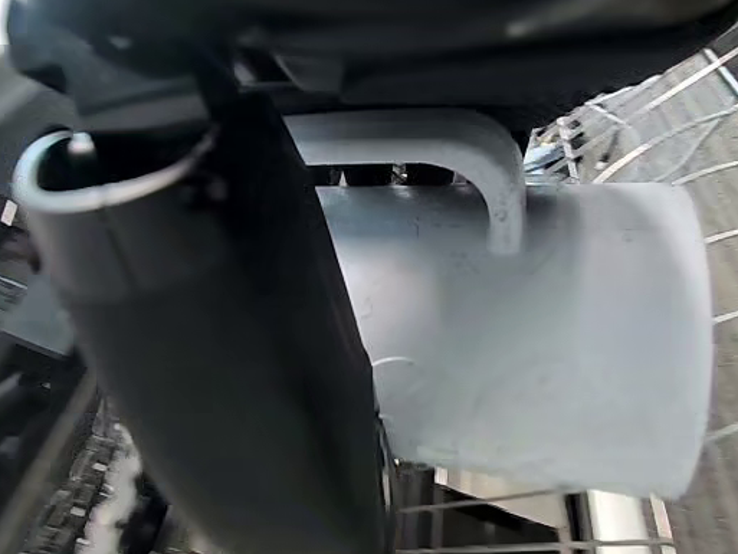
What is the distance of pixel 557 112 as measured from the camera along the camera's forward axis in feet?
0.235

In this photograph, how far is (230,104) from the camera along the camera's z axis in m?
0.048

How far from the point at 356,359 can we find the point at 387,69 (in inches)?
1.64

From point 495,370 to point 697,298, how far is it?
1.51 inches

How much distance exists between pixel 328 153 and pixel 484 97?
3.0 cm

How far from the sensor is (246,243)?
0.050 meters

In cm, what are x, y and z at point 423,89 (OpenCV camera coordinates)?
(0.8, -2.7, 6.0)

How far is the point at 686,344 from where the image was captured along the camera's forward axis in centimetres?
7.2

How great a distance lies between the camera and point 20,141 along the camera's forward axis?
9.19 inches

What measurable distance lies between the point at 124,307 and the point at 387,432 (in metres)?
0.052

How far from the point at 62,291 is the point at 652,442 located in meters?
0.091

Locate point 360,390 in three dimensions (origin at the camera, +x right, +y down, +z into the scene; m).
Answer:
(-0.001, 0.018, 0.069)

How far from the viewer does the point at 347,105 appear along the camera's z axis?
7.3 centimetres

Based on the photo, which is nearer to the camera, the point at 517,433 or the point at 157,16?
the point at 157,16

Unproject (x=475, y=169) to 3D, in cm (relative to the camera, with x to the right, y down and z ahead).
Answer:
(1.9, -1.9, 7.5)

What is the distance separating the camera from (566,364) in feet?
0.255

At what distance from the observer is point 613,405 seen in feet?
0.242

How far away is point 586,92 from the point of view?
6.1cm

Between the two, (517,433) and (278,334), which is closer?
(278,334)

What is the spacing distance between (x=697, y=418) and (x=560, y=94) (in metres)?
0.059

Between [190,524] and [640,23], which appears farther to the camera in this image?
[190,524]
